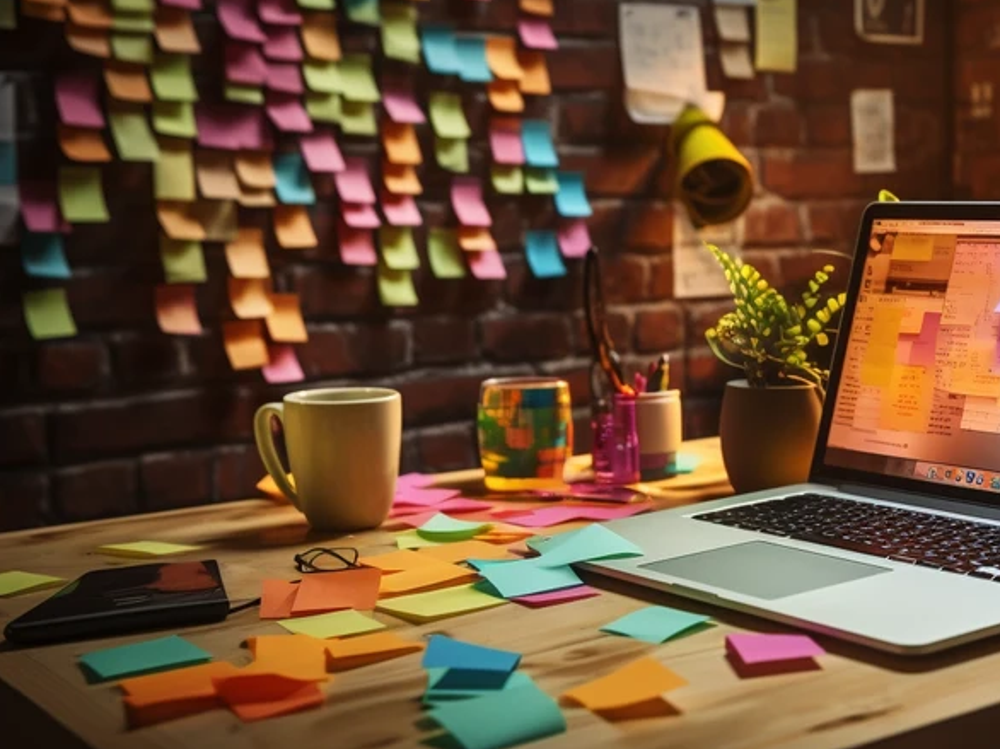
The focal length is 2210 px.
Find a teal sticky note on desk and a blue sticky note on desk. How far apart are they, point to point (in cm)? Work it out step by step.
Teal sticky note on desk: pixel (500, 719), depth ≈ 99.2 cm
Blue sticky note on desk: pixel (142, 657), depth ≈ 108.4 cm
Difference in the image plane ≈ 18.7 cm
Depth difference = 108.4 - 99.2 = 9.2 cm
Straight-line distance = sqrt(difference in the image plane^2 + depth difference^2) = sqrt(18.7^2 + 9.2^2) = 20.8 cm
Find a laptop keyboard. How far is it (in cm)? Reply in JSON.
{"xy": [927, 538], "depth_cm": 125.1}
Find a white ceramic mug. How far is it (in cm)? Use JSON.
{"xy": [335, 452], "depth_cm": 136.9}
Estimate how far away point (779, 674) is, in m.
1.054
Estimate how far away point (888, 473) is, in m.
1.387
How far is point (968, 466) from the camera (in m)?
1.340
